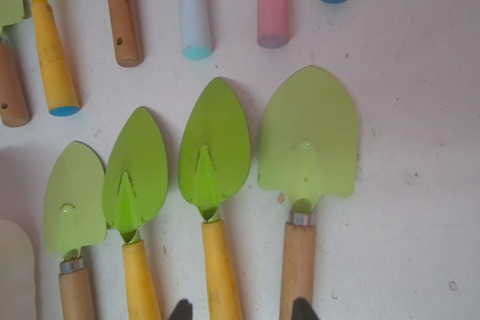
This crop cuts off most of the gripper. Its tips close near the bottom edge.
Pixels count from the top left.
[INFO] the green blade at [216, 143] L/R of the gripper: Left.
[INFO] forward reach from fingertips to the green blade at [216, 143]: 5 inches.
